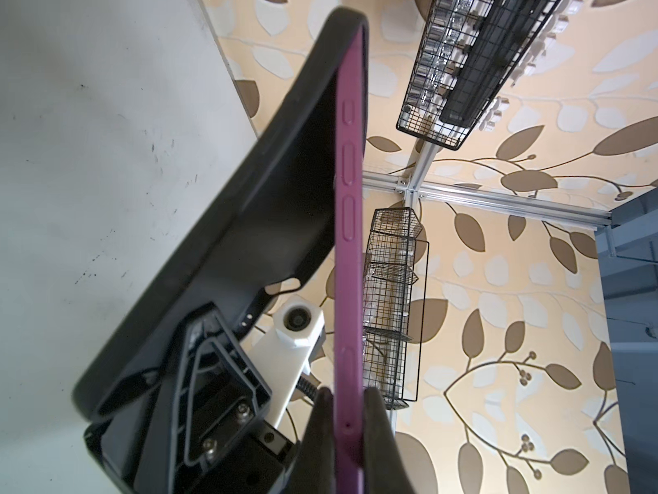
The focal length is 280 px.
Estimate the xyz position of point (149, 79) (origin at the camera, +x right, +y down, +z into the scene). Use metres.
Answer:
(-0.216, -0.190, 0.352)

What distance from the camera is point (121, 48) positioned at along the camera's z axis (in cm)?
31.2

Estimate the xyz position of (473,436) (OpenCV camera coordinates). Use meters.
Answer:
(0.320, 0.390, 0.582)

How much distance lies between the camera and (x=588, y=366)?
0.612 meters

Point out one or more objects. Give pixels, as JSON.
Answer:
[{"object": "purple phone", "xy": [350, 256]}]

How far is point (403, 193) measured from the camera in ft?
2.484

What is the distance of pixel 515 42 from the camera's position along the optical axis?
0.785 feet

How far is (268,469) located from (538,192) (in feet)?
2.719

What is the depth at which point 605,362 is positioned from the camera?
2.009 ft

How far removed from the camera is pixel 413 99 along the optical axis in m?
0.322

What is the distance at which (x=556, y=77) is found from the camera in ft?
1.370

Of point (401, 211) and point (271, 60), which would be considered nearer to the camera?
point (271, 60)

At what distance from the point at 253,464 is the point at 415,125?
14.18 inches

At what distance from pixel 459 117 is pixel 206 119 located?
394mm

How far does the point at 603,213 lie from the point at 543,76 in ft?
1.678

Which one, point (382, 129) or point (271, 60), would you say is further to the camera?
point (382, 129)

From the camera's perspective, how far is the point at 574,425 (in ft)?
1.891

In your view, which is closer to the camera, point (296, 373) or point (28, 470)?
point (296, 373)
